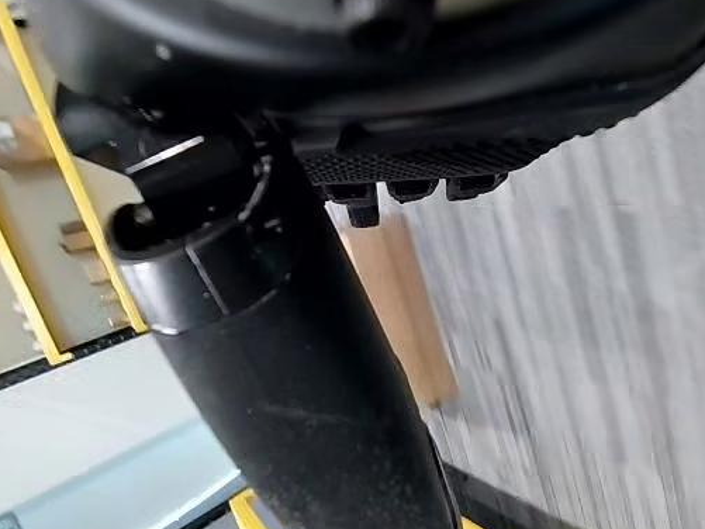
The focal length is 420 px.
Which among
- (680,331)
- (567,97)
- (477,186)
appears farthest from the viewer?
(680,331)

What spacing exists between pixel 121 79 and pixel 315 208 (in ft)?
0.108

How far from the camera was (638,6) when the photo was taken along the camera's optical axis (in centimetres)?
5.3

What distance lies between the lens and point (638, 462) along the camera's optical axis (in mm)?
760

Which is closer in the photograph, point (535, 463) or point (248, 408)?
point (248, 408)

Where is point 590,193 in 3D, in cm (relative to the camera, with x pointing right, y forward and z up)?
(37.6, 67.3, 11.2)

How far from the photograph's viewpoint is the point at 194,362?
0.067 meters

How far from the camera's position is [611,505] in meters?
0.832

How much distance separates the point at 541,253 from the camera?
30.95 inches

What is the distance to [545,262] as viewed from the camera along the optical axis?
2.576ft

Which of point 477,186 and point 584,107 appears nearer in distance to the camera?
point 584,107

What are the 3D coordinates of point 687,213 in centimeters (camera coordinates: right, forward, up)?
(44.9, 56.6, 6.8)

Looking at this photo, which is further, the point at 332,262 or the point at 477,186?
the point at 477,186

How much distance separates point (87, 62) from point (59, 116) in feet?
0.038

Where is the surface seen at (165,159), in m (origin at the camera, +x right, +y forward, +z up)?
(-0.028, 0.064, 0.016)

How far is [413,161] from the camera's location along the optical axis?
94 mm

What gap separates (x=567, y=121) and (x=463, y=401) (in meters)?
1.138

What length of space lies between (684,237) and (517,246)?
27.6cm

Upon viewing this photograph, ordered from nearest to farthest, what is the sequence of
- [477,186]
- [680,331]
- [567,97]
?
[567,97] → [477,186] → [680,331]

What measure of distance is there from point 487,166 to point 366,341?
0.164 ft

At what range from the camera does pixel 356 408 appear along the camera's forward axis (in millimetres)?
73

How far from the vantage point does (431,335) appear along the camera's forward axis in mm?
1079

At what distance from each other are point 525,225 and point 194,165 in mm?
808
